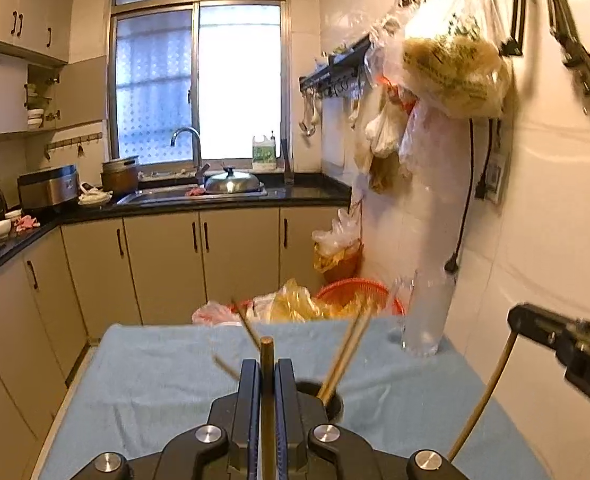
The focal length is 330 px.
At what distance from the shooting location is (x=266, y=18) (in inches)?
70.31

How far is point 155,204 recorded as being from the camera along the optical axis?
4.609 feet

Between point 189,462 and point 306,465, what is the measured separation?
2.8 centimetres

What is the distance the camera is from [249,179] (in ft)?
5.42

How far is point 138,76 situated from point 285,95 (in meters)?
0.97

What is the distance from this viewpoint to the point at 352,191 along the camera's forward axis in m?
1.53

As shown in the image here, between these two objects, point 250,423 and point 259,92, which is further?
point 259,92

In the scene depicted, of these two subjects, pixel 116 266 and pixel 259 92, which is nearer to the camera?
pixel 116 266

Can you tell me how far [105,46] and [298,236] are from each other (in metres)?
1.69

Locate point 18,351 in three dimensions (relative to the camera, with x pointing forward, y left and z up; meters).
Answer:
(0.854, 1.048, -0.386)

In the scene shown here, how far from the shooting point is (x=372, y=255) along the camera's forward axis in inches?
51.63

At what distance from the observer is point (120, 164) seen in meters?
1.60

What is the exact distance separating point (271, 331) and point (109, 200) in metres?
1.29

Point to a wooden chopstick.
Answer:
(268, 451)

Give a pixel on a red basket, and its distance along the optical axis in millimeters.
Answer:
(349,293), 1070 millimeters

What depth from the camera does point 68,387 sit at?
1197mm

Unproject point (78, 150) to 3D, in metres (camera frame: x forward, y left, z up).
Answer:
(1.672, 1.328, 0.617)

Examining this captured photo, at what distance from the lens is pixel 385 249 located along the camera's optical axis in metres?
1.19
